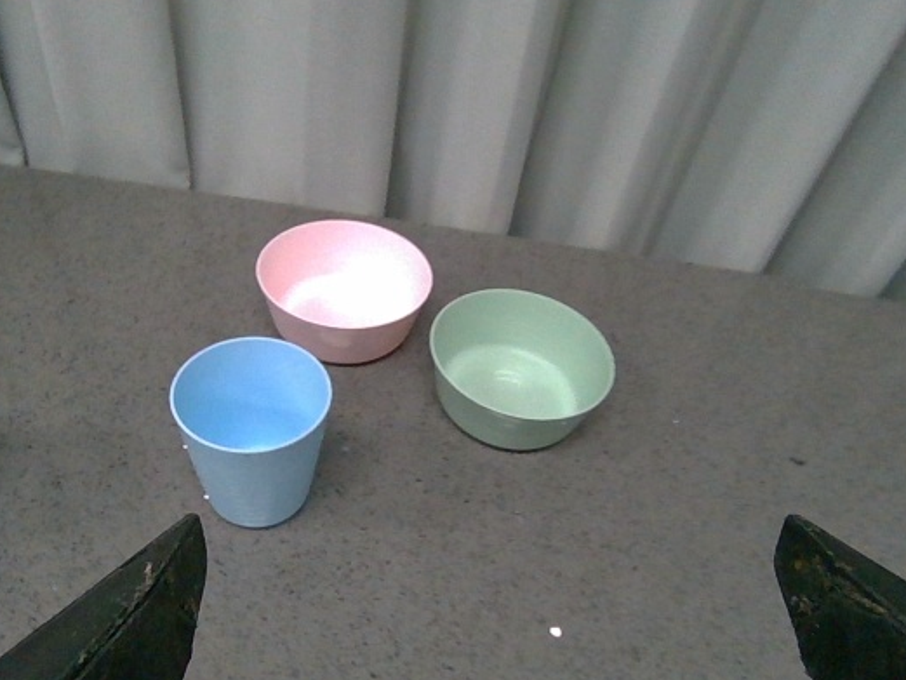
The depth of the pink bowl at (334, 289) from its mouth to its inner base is 4.3cm.
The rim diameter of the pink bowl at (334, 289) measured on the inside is 11.6cm.
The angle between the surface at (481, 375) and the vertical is 82 deg.
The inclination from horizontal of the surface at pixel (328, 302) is 9 deg.
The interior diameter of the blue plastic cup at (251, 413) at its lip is 7.4cm.
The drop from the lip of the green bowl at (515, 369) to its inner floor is 4.4cm.
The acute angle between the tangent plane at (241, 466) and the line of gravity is 9 deg.
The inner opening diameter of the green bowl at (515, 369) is 11.2cm.
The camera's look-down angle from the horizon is 40 deg.
